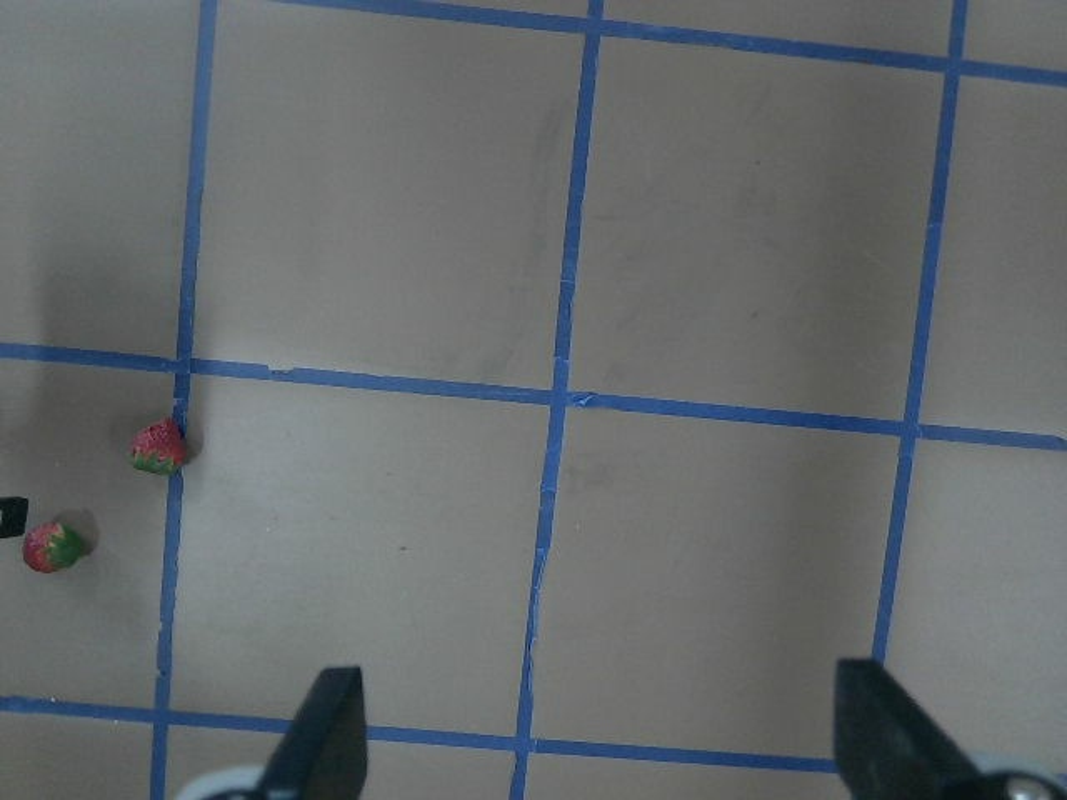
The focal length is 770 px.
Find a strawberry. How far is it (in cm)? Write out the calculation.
Pixel: (157, 450)
Edges: (158, 424), (158, 474)
Size in the image = 474 − 424 = 50 px
True size ≈ 3.1 cm
Distance from the camera = focal length × true size ÷ size in the image = 770 × 3.1 ÷ 50 = 47.7 cm
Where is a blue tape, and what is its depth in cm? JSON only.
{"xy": [946, 125], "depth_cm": 50.1}
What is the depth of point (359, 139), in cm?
49.0
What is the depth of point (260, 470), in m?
0.504
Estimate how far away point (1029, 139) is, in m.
0.503
